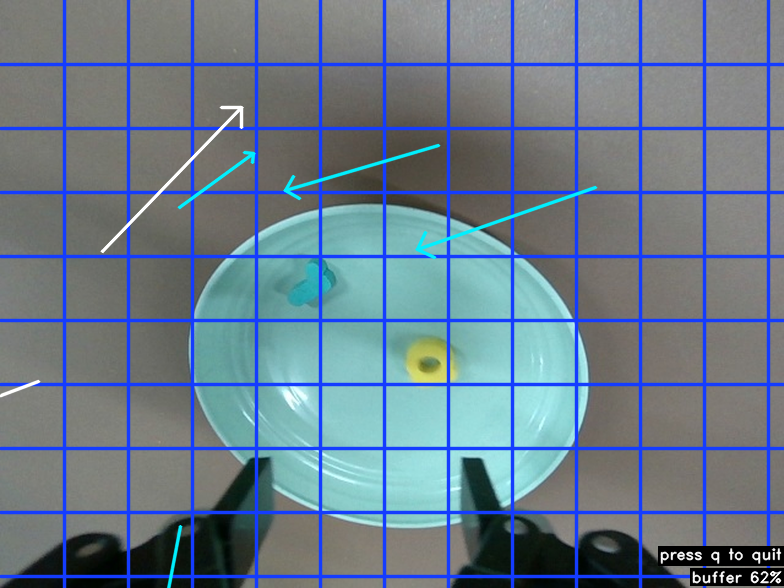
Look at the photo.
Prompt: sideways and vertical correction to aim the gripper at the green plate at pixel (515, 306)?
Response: Right 66 mm / up 53 mm

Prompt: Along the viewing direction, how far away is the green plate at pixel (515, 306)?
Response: About 223 mm

